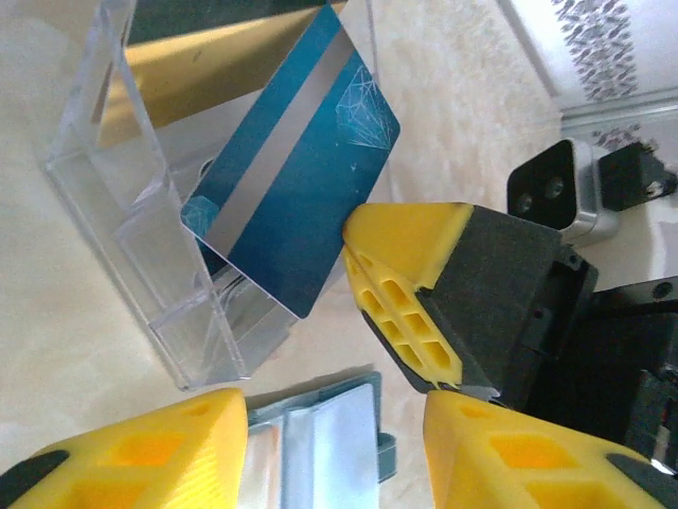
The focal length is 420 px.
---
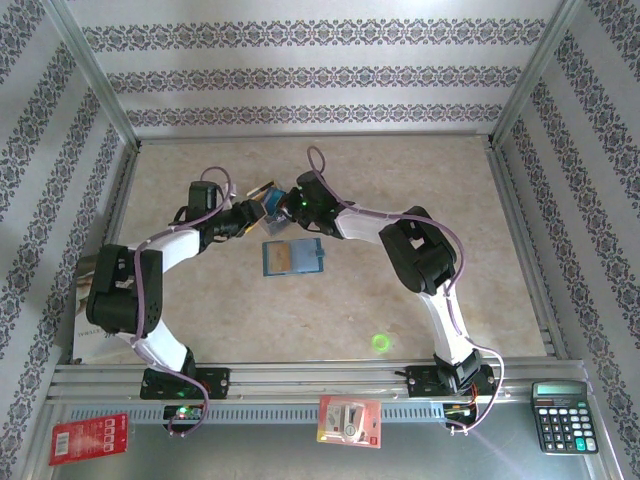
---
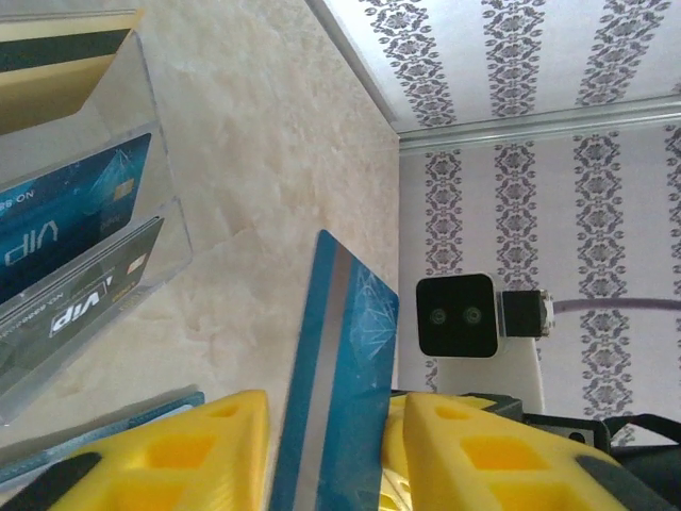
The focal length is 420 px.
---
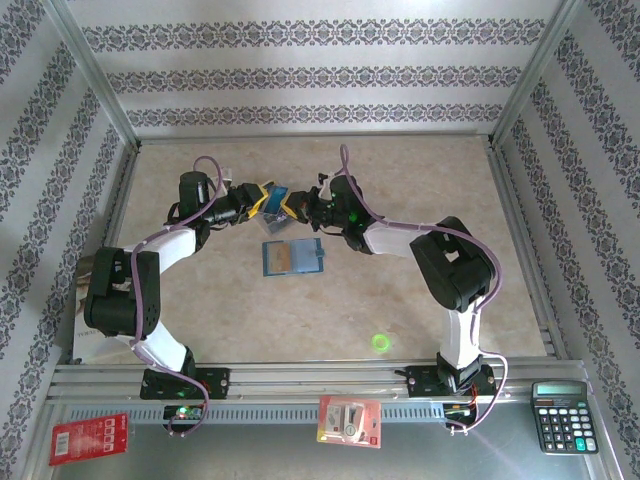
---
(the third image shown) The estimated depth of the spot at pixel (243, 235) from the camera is 32cm.
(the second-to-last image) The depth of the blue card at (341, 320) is 11cm.
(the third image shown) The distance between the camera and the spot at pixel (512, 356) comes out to 20cm.
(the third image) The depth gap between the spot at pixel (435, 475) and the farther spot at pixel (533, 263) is 68cm.
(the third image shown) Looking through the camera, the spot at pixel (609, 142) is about 72cm away.
